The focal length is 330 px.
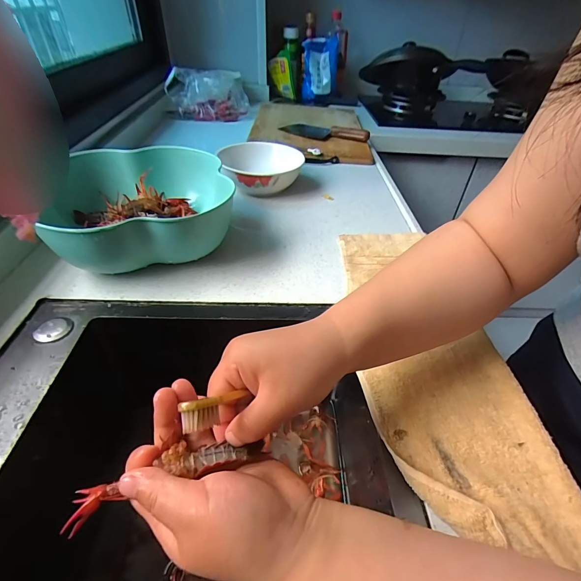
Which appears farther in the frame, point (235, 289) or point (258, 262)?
point (258, 262)

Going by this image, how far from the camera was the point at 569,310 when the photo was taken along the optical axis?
1.169 feet

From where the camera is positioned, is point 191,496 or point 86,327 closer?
point 191,496

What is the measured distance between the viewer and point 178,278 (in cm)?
44.1

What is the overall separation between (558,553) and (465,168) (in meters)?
1.091

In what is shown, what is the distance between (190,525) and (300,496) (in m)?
0.062

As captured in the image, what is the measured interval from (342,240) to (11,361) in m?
0.429

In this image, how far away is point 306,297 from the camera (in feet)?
1.388

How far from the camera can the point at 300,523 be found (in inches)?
6.80

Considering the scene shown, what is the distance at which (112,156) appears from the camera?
20.25 inches

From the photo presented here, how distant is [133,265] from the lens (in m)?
0.421

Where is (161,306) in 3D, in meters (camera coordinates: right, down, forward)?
(-0.155, 0.020, 0.407)

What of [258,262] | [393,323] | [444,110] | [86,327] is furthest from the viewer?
[444,110]

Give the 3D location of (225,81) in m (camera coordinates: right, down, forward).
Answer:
(-0.186, -0.606, 1.023)

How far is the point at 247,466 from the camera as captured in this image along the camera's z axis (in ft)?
0.673

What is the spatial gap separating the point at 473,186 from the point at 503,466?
3.476 feet

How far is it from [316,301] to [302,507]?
0.859 feet

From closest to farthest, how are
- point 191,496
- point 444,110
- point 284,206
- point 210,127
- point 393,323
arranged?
1. point 191,496
2. point 393,323
3. point 284,206
4. point 210,127
5. point 444,110

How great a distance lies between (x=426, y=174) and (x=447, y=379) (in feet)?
3.009

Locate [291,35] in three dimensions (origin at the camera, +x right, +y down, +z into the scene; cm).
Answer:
(0.8, -85.7, 118.7)

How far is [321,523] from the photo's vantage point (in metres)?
0.177

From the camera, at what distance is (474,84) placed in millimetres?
1366

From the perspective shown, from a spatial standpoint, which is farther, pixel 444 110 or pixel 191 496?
pixel 444 110
